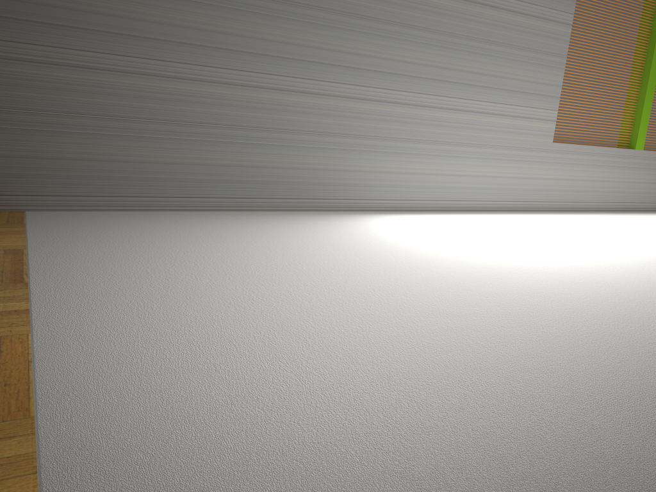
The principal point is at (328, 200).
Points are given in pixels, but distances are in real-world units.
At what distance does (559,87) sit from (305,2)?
105 inches

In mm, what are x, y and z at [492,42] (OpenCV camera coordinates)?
(1382, -1329, 4762)

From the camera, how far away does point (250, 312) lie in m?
2.12

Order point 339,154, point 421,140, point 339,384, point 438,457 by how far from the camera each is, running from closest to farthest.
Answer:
point 438,457 → point 339,384 → point 339,154 → point 421,140

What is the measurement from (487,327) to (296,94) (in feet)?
7.70

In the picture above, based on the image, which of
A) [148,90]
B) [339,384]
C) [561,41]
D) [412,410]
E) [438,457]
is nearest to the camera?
[438,457]

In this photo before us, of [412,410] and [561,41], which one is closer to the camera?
[412,410]

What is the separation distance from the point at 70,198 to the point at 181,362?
215 cm

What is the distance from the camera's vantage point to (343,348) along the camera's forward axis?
6.21ft

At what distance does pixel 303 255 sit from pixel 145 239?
835mm

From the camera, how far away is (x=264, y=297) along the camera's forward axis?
230 centimetres

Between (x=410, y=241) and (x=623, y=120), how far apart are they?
150 inches

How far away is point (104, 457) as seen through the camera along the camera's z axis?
48.0 inches

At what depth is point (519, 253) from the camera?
357 cm

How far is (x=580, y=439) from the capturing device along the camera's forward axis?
148 centimetres

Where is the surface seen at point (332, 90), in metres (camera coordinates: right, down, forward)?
(0.03, -0.81, 4.14)

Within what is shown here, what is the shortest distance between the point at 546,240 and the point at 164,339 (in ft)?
10.1

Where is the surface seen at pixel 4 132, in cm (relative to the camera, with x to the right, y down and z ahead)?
(-184, -38, 321)

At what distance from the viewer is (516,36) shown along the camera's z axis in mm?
4872

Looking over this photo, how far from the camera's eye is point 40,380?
4.91 feet

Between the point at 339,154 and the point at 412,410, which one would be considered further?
the point at 339,154

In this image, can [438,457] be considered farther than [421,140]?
No

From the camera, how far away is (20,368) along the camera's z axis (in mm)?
1551
